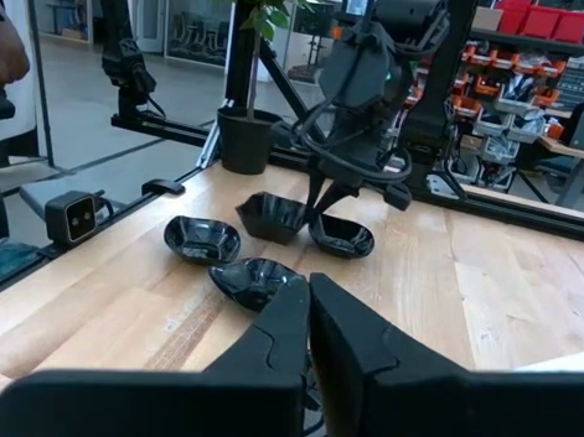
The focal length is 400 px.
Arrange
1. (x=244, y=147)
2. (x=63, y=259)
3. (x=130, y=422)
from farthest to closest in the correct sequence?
(x=244, y=147)
(x=63, y=259)
(x=130, y=422)

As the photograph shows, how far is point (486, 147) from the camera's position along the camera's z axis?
2231 mm

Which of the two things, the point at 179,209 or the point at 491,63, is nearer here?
the point at 179,209

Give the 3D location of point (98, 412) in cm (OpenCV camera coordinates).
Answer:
(-1.7, 1.7, 3.3)

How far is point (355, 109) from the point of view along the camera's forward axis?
374 mm

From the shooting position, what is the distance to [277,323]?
0.242 feet

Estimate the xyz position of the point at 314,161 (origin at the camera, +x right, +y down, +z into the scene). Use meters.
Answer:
(0.025, -0.066, 0.466)

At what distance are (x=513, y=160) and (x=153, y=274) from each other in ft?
7.45

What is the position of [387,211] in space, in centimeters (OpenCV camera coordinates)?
(15.8, -1.2, 68.1)

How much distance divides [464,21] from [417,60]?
27.6cm

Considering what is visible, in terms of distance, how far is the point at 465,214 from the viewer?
2.392ft

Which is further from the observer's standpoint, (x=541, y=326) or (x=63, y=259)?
(x=541, y=326)

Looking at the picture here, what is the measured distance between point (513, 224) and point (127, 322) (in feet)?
2.18

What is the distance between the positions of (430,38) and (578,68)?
4.38 metres

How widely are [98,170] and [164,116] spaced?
1.93 meters

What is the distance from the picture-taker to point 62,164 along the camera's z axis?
2.43 metres

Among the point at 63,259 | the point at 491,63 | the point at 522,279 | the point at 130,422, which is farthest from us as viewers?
the point at 491,63

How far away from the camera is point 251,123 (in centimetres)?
67.7

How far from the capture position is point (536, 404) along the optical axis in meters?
0.04

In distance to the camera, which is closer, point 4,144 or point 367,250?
point 367,250

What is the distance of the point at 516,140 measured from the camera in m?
2.14

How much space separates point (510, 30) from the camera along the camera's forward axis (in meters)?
2.01

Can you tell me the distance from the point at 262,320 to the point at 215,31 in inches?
202.28
